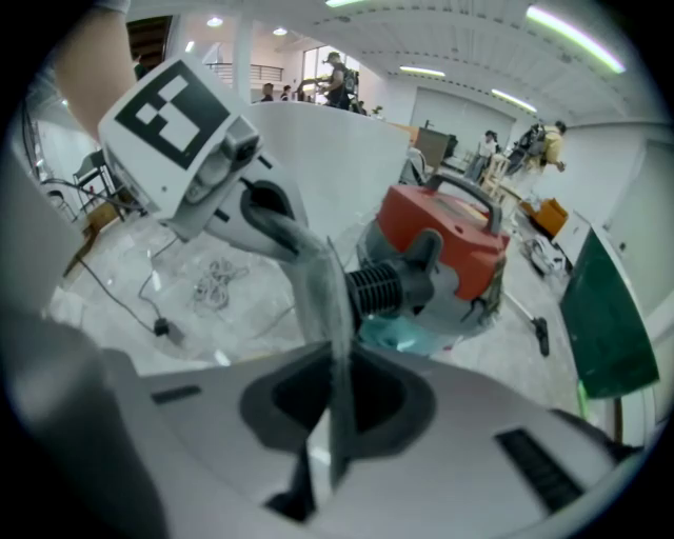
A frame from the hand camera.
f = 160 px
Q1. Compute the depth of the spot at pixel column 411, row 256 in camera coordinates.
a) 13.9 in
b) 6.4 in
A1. b)

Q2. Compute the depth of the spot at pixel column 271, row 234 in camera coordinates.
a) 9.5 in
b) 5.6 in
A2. b)

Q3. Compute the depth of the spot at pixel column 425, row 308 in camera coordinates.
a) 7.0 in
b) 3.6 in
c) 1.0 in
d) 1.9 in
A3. a)

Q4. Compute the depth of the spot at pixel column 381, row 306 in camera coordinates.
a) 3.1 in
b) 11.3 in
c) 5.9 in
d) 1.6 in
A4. c)

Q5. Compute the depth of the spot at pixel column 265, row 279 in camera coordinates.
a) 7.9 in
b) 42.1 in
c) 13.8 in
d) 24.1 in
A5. d)

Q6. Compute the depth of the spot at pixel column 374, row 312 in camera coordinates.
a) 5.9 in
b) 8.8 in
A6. a)

